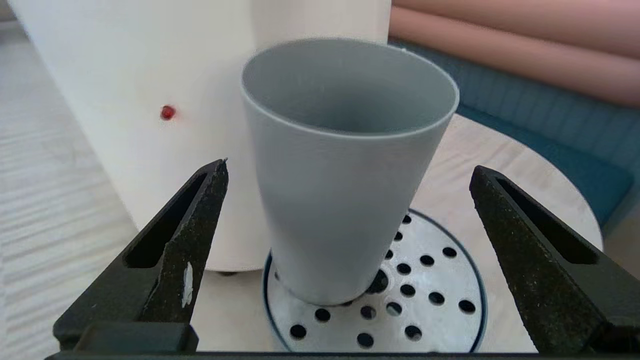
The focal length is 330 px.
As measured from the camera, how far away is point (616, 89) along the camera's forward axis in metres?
0.717

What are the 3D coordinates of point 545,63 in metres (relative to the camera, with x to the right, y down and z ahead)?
(0.563, -0.305, 0.790)

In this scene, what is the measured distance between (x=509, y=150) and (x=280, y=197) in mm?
321

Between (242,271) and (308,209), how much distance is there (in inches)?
5.70

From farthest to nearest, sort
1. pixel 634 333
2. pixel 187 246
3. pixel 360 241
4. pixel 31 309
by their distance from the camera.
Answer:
pixel 31 309, pixel 360 241, pixel 187 246, pixel 634 333

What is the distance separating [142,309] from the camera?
0.066m

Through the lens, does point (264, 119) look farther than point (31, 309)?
No

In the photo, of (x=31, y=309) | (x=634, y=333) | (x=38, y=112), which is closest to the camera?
(x=634, y=333)

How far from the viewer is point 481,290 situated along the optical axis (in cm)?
16.9

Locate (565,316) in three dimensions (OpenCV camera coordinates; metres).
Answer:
(0.053, 0.028, 0.069)

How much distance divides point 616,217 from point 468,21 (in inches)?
26.13

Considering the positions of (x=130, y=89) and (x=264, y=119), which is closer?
(x=264, y=119)

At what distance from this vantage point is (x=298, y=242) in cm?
13.4

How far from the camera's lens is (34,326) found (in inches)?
8.21

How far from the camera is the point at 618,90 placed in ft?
2.341

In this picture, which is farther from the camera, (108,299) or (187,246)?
(187,246)

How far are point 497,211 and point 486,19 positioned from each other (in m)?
0.970

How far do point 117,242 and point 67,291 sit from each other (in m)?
0.047

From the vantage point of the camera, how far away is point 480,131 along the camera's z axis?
37.8 cm

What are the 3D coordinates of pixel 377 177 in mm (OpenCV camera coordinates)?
(19, -3, 102)

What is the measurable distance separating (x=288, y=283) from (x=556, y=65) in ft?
3.012

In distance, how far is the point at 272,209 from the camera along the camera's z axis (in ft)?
0.426

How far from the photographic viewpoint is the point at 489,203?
10.4 cm
